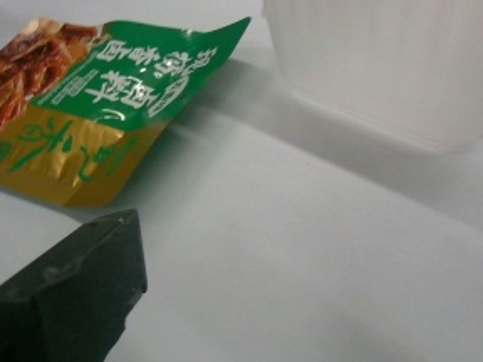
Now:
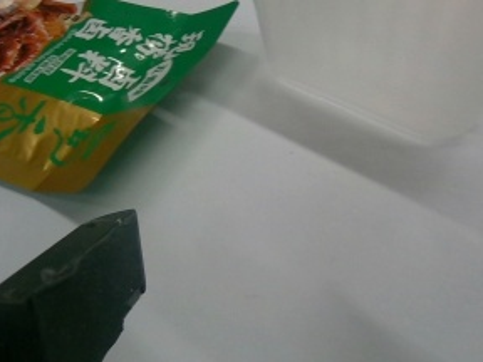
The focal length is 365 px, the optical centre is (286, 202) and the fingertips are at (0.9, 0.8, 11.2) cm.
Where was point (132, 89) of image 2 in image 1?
[152, 106]
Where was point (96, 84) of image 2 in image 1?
[118, 103]
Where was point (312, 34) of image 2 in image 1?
[325, 49]
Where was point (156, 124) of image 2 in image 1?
[176, 140]
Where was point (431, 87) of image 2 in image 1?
[443, 97]
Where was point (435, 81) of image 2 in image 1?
[446, 91]
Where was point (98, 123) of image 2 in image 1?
[121, 139]
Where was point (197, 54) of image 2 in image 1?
[211, 69]
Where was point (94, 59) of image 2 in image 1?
[116, 79]
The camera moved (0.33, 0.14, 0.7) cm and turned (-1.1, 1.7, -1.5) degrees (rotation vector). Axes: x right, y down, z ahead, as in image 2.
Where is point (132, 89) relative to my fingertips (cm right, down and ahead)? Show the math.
Same point in image 1: (152, 106)
Lens distortion: small
With the camera's turn undone = (152, 106) rotated by (1.1, -1.7, 1.5) degrees = (142, 94)
Shift in x = 142 − 132 = 10 px
Pixels from centre = 142 − 286 = -144 px
Depth = (focal length × move right − pixels from centre × move ahead) ÷ shift = (365 × 0.33 − (-144) × 0.7) ÷ 10 = (120.45 − (-100.8)) ÷ 10 = 221.25 ÷ 10 = 22.1 cm
Right of the camera = (x − centre x) × depth ÷ focal length = (132 − 286) × 22.1 ÷ 365 = -9.3 cm
Down from the camera = (y − centre y) × depth ÷ focal length = (89 − 202) × 22.1 ÷ 365 = -6.8 cm
From the fingertips = (right, down, depth) − fingertips = (-9.3, -6.8, 22.1) − (0.9, 0.8, 11.2) = (-10.2, -7.6, 10.9) cm
Would the fingertips close on that exact spot? no
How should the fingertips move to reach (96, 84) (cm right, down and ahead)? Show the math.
Same point in image 1: (118, 103)
Lens distortion: small
With the camera's turn undone = (118, 103) rotated by (1.1, -1.7, 1.5) degrees = (107, 89)
Shift in x = 107 − 96 = 11 px
Pixels from centre = 107 − 286 = -179 px
Depth = (focal length × move right − pixels from centre × move ahead) ÷ shift = (365 × 0.33 − (-179) × 0.7) ÷ 11 = (120.45 − (-125.3)) ÷ 11 = 245.75 ÷ 11 = 22.3 cm
Right of the camera = (x − centre x) × depth ÷ focal length = (96 − 286) × 22.3 ÷ 365 = -11.6 cm
Down from the camera = (y − centre y) × depth ÷ focal length = (84 − 202) × 22.3 ÷ 365 = -7.2 cm
From the fingertips = (right, down, depth) − fingertips = (-11.6, -7.2, 22.3) − (0.9, 0.8, 11.2) = (-12.5, -8.0, 11.1) cm
Would the fingertips close on that exact spot? no
